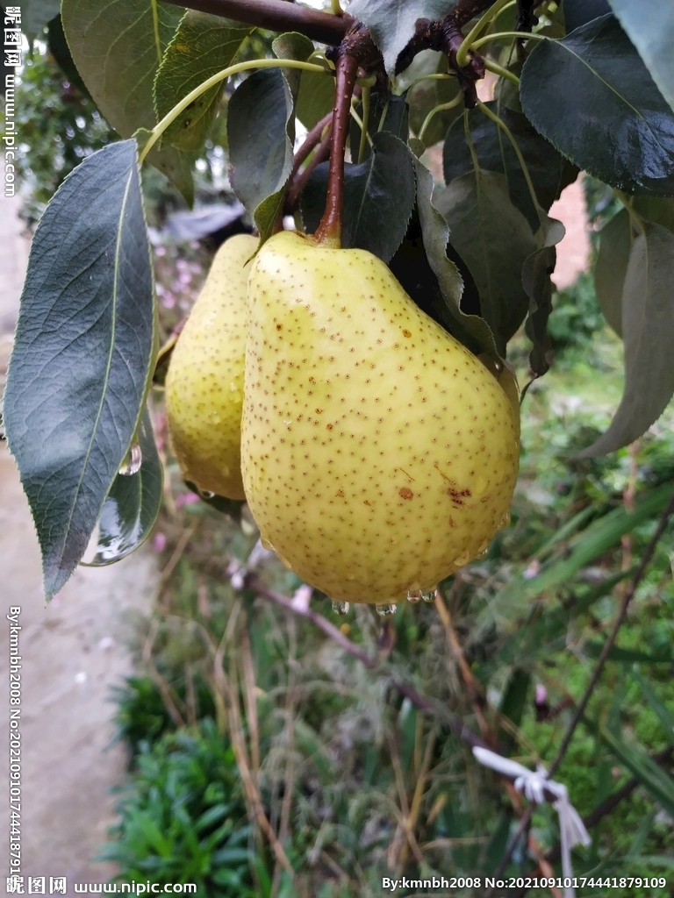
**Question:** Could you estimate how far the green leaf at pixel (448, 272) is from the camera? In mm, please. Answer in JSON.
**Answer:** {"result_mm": 213}

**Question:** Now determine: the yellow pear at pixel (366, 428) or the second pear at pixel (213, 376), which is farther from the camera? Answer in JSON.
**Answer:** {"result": "second pear"}

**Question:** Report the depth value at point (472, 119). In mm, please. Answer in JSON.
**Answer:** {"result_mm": 293}

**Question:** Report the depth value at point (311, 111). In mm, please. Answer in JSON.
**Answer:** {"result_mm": 324}

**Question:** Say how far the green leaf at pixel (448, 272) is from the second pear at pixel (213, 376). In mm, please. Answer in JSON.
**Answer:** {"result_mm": 102}

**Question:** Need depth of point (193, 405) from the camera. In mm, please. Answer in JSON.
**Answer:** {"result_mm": 284}

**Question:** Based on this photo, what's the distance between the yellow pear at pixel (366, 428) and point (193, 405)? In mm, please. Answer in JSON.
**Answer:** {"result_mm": 97}

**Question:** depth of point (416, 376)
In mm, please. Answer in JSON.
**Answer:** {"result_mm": 211}

